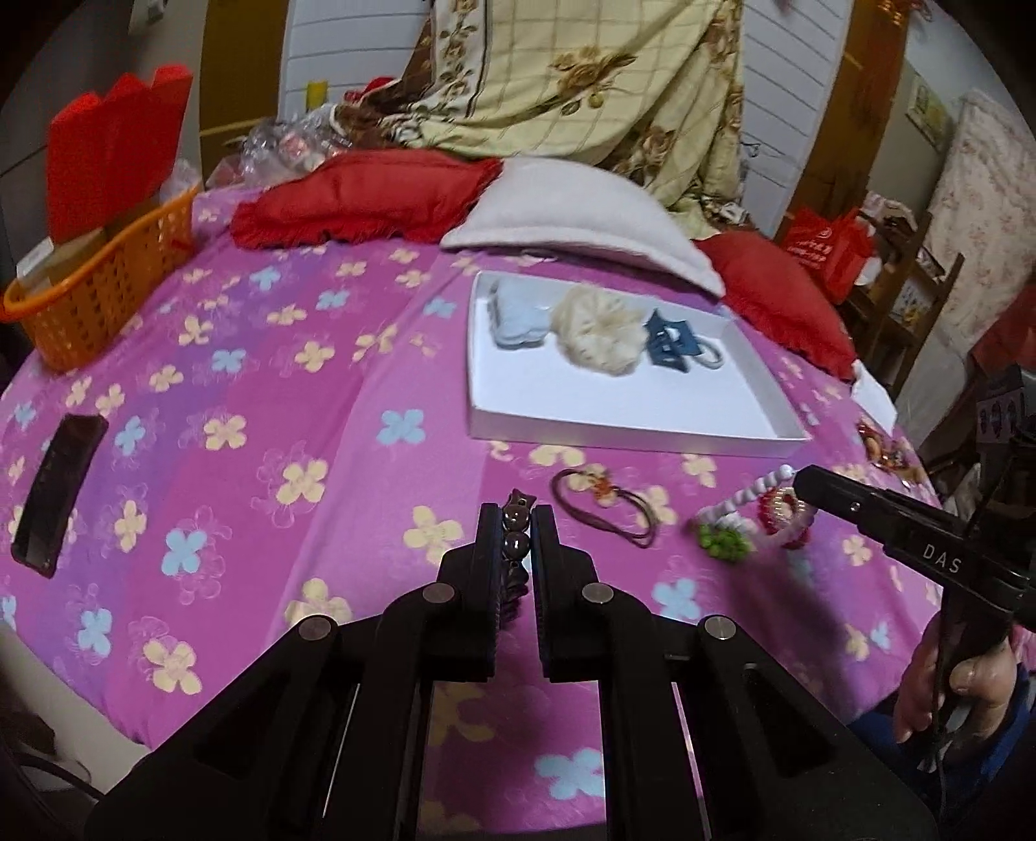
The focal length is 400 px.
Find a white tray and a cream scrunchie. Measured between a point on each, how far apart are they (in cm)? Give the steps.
White tray: at (530, 395), depth ≈ 33.7 cm
Cream scrunchie: at (602, 334), depth ≈ 37.1 cm
Difference in the image plane ≈ 9.4 cm
Depth difference = 37.1 - 33.7 = 3.4 cm
Distance = √(difference in the image plane² + depth difference²) = √(9.4² + 3.4²) = 10.0 cm
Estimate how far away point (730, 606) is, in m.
0.23
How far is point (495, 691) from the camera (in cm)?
18.2
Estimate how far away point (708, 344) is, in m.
0.46
